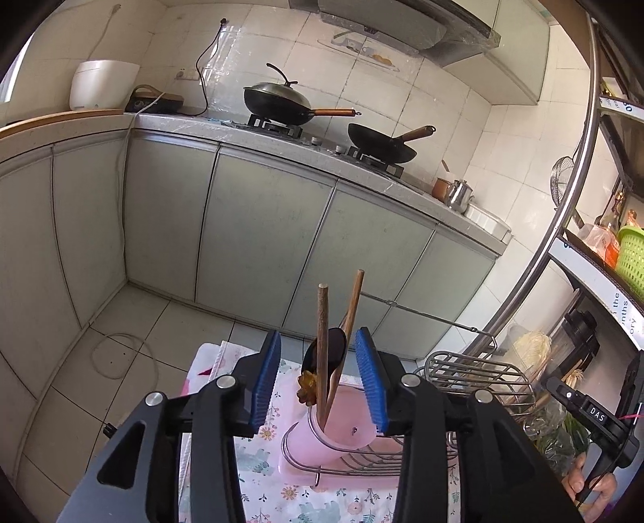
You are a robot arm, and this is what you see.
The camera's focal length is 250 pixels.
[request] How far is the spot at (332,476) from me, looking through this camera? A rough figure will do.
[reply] Estimated at 23 centimetres.
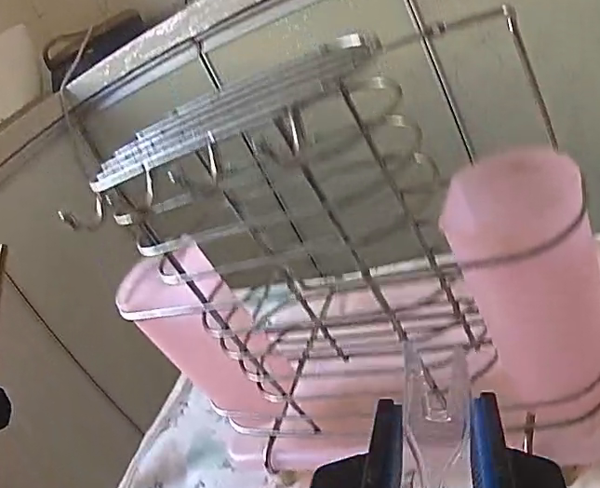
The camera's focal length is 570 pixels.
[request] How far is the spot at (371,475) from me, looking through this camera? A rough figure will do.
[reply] Estimated at 9 centimetres.
